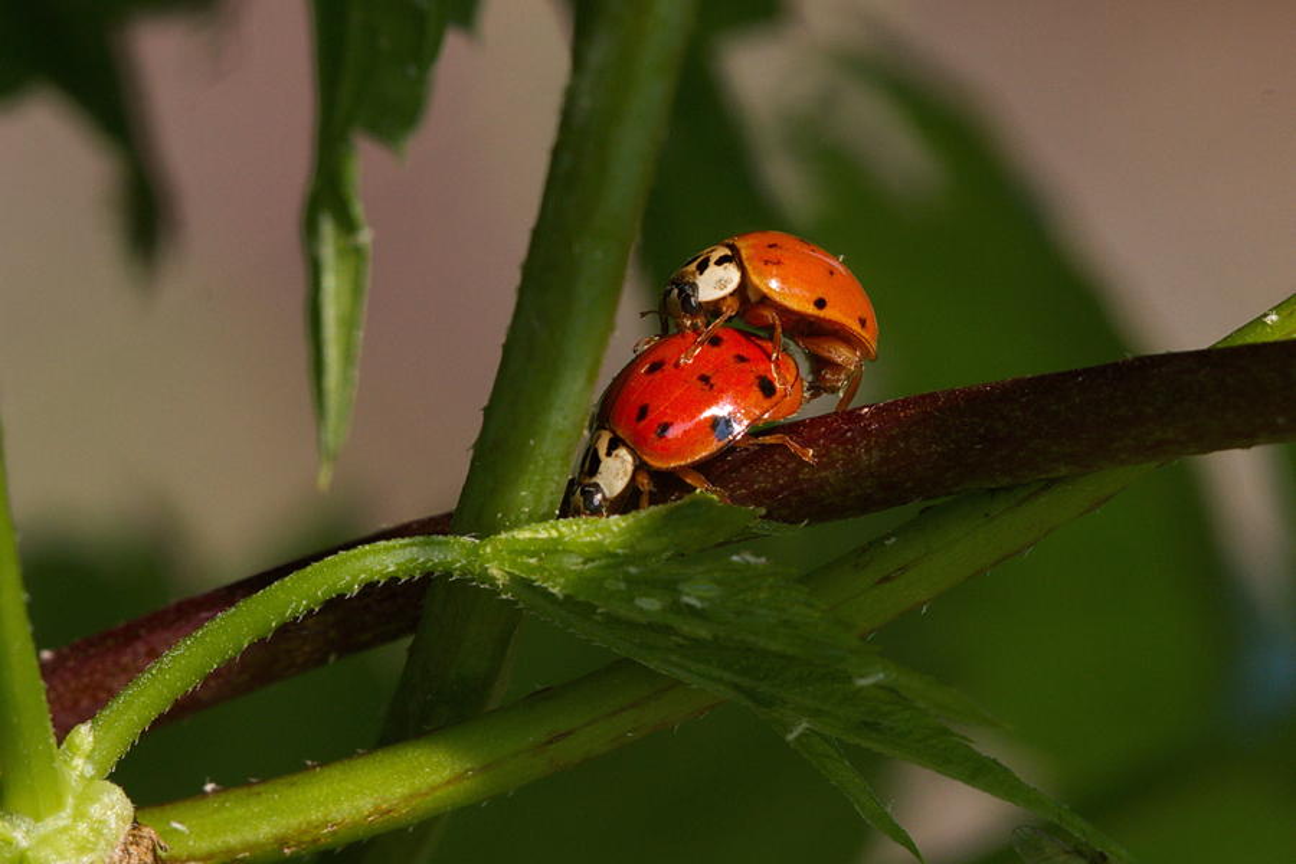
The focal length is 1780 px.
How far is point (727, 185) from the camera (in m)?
0.07
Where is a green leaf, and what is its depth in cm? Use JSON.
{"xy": [336, 297], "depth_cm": 4.6}
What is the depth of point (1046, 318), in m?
0.07
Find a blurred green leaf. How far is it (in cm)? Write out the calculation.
Location: (990, 329)
Edge pixels: (857, 58), (1145, 755)
Size in pixels = √((1145 − 857)² + (755 − 58)²) = 754 px
Actual size ≈ 3.0 cm
Distance from the camera = focal length × actual size ÷ size in pixels = 1780 × 3.0 ÷ 754 = 7.1 cm
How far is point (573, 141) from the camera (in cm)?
4.1
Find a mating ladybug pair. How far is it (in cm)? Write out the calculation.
Location: (725, 366)
Edge pixels: (563, 507), (840, 265)
Size in pixels = √((840 − 563)² + (507 − 265)²) = 368 px
Actual size ≈ 1.0 cm
Distance from the camera = focal length × actual size ÷ size in pixels = 1780 × 1.0 ÷ 368 = 4.8 cm
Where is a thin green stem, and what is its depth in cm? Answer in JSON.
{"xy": [252, 630], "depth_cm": 3.8}
